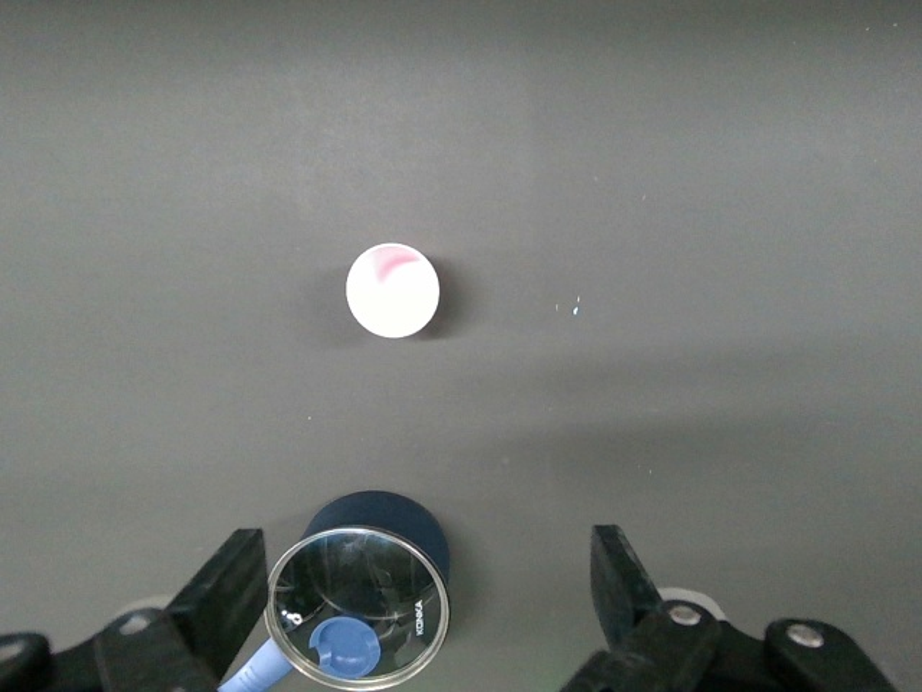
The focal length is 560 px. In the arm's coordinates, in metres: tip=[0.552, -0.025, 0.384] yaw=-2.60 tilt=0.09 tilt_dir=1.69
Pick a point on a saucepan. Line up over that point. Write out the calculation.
Saucepan: at (379, 522)
Going straight down, the gripper lands at: (470, 348)
Offset right in the picture ≈ -0.085 m
Offset up in the picture ≈ -0.155 m
Picture right, in the arm's axes = (cos(yaw), sin(yaw)) = (cos(-2.60), sin(-2.60)) = (-0.857, -0.516)
Picture up, in the arm's axes = (-sin(yaw), cos(yaw)) = (0.516, -0.857)
Move = offset right × picture right + offset up × picture up = -0.085 × (-0.857, -0.516) + (-0.155) × (0.516, -0.857) = (-0.007, 0.177) m
Goal = tip + move = (0.552, -0.025) + (-0.007, 0.177) = (0.545, 0.152) m
Length of the move = √((-0.007)² + 0.177²) = 0.177 m
Lined up already (within 0.02 m)? 0.177 ≥ 0.02, so no
